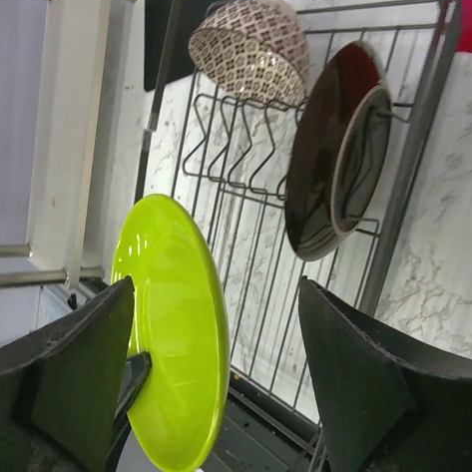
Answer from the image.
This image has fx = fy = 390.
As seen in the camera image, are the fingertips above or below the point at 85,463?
In the camera image, the fingertips are above the point at 85,463.
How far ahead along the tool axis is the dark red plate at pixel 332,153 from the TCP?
Estimated 0.112 m.
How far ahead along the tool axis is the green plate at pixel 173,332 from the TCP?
Estimated 0.027 m.
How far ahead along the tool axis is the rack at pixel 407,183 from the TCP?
Estimated 0.164 m.
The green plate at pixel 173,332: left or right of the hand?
I'm going with left.
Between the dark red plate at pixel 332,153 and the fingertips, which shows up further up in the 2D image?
The dark red plate at pixel 332,153 is further up in the 2D image.
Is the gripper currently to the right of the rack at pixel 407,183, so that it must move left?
No
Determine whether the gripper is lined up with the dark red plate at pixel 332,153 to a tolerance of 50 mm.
No
